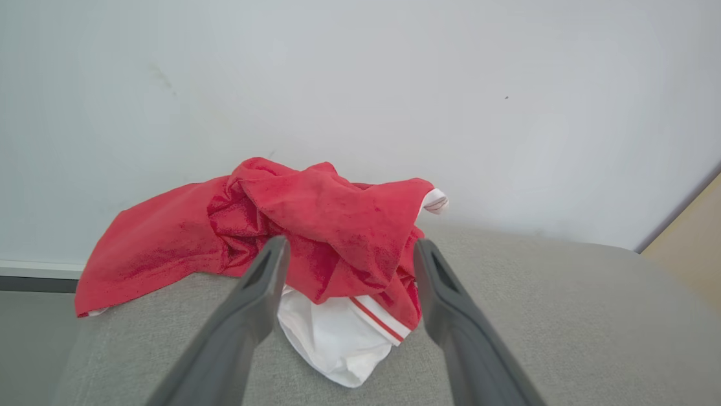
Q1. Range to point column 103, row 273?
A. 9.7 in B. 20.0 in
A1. A

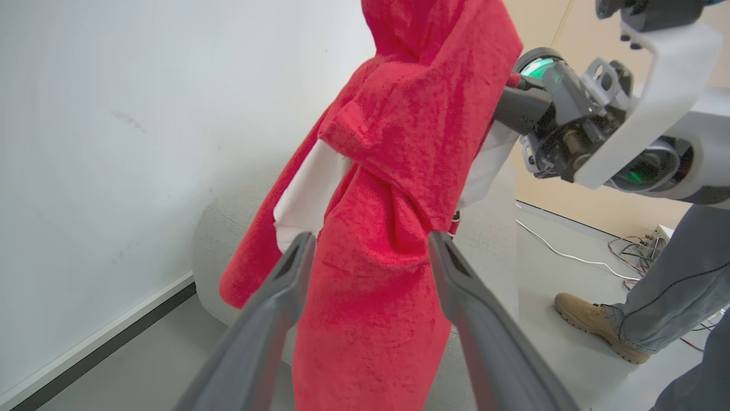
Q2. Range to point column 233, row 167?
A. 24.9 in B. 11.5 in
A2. A

